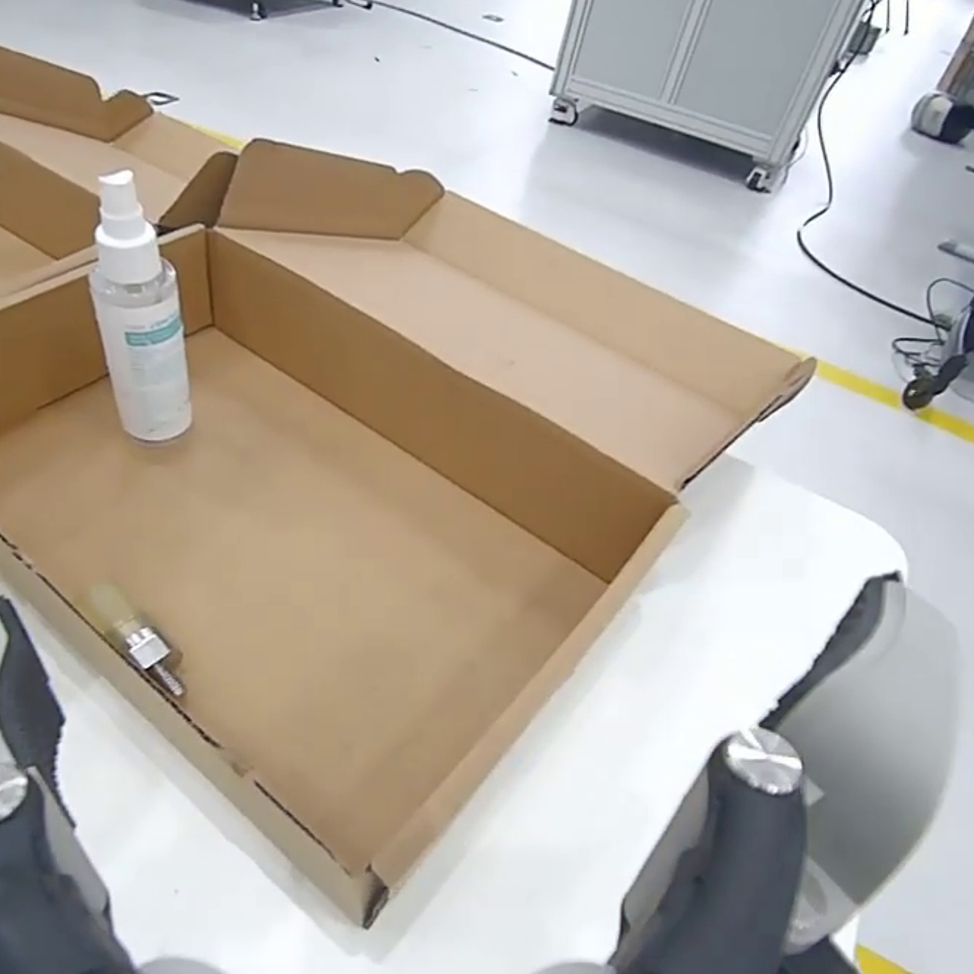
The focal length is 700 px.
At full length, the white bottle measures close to 13.5cm.
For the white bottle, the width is 3.9cm.
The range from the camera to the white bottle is 32.2cm.
